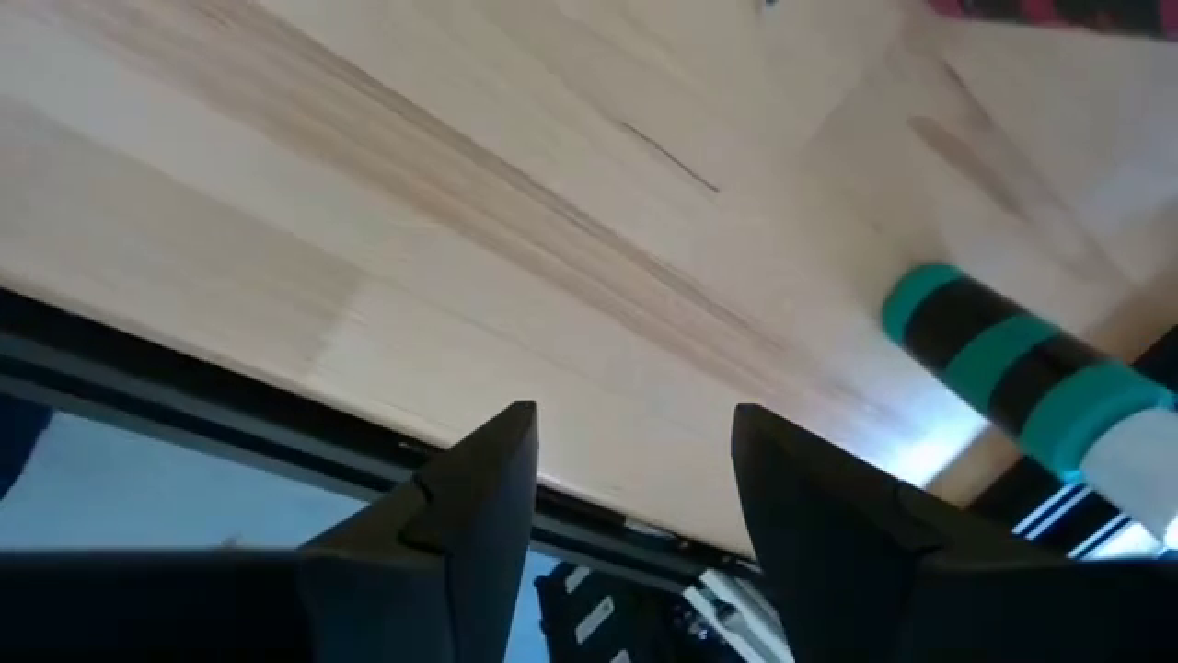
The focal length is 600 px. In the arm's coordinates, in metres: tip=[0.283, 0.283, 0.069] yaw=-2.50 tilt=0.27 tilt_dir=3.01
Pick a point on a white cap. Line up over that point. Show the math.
White cap: at (1131, 459)
Going straight down, the gripper lands at: (568, 249)
Offset right in the image ≈ 0.121 m
Offset up in the image ≈ -0.028 m
Image right, in the arm's axes = (cos(yaw), sin(yaw)) = (cos(-2.50), sin(-2.50)) = (-0.801, -0.598)
Image up, in the arm's axes = (-sin(yaw), cos(yaw)) = (0.598, -0.801)
Move = offset right × image right + offset up × image up = 0.121 × (-0.801, -0.598) + (-0.028) × (0.598, -0.801) = (-0.114, -0.050) m
New position = tip + move = (0.283, 0.283) + (-0.114, -0.050) = (0.169, 0.233) m
Distance to move = √((-0.114)² + (-0.050)²) = 0.124 m
Lined up before the move (within 0.02 m)? 0.124 ≥ 0.02, so no
